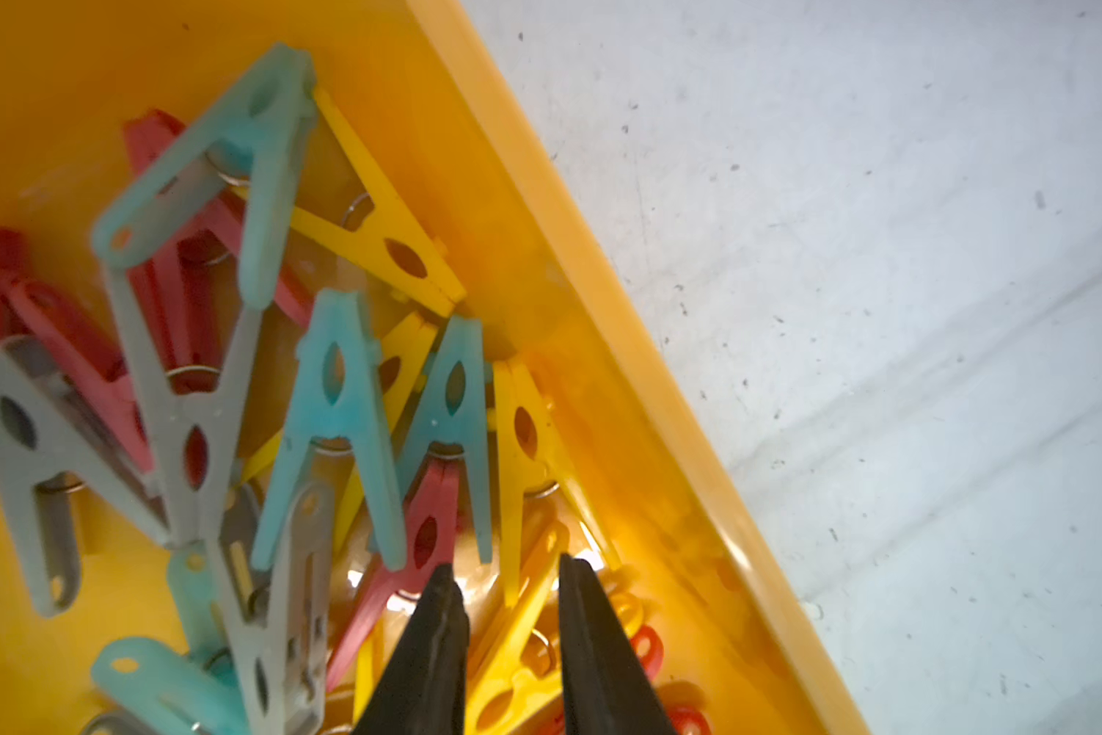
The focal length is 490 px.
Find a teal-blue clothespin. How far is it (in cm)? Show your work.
Location: (448, 419)
Endpoints: (404, 441), (488, 438)
Span in the image = √((488 - 404)² + (441 - 438)²) = 84 px
Real span ≈ 2.0 cm
Distance = focal length · real span / span in the image = 490 · 2.0 / 84 = 11.7 cm
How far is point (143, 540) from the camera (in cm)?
12.2
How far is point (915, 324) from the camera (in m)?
0.13
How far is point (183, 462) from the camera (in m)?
0.11
